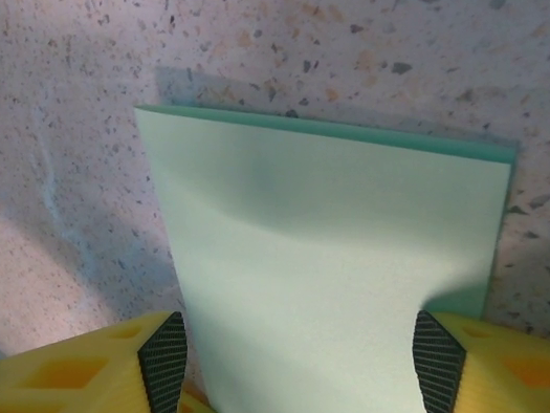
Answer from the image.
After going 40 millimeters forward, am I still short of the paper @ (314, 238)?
no
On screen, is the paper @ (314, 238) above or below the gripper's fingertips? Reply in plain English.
In the frame, the paper @ (314, 238) is above the gripper's fingertips.
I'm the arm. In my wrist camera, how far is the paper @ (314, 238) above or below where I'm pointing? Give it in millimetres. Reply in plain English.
Target offset 14 millimeters up.
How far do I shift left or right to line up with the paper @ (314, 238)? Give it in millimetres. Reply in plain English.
Estimate: 4 millimeters right.
